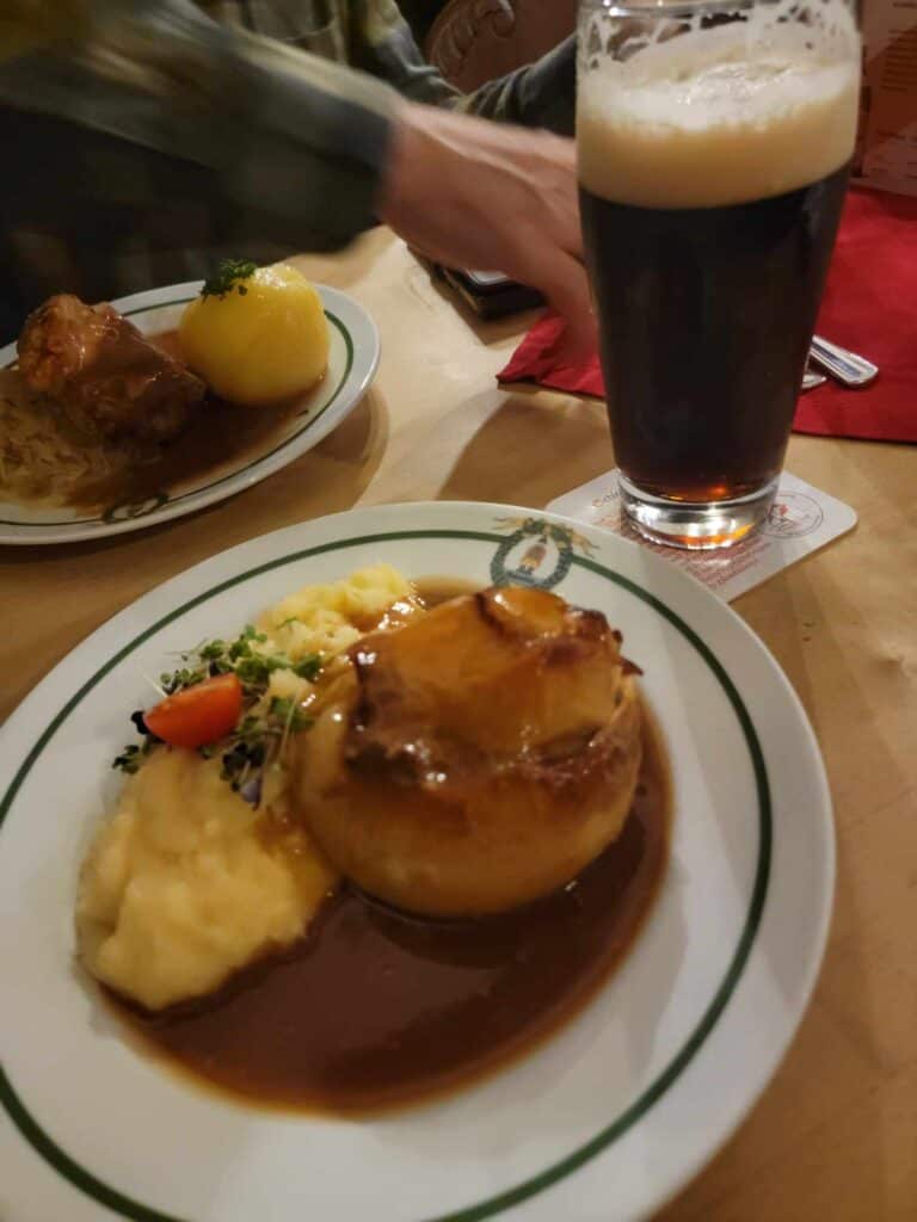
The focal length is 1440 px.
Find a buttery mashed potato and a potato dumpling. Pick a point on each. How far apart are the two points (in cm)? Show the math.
Buttery mashed potato: pixel (211, 840), depth ≈ 45.1 cm
Potato dumpling: pixel (257, 337), depth ≈ 67.0 cm
Gap across the image ≈ 20.0 cm
Depth gap = 67.0 − 45.1 = 21.9 cm
Distance = √(gap across the image² + depth gap²) = √(20.0² + 21.9²) = 29.7 cm
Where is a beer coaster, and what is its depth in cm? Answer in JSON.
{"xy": [745, 557], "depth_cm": 54.7}
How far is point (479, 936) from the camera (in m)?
0.440
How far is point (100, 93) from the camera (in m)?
0.650
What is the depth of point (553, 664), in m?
0.437
